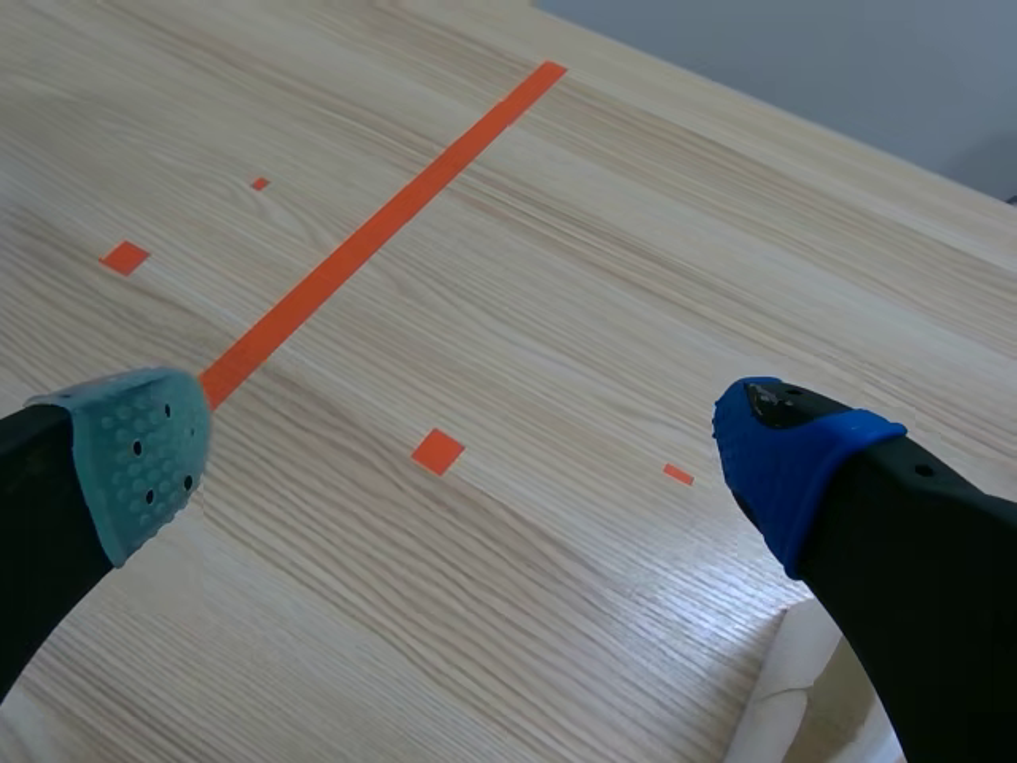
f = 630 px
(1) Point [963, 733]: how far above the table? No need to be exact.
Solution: 0.21 m
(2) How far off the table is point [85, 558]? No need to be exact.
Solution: 0.19 m
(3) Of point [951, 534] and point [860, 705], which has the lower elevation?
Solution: point [860, 705]
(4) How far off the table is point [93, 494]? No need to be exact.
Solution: 0.19 m
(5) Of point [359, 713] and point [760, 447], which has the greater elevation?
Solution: point [760, 447]
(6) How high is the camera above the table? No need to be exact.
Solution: 0.28 m
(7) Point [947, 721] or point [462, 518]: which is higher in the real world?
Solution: point [947, 721]
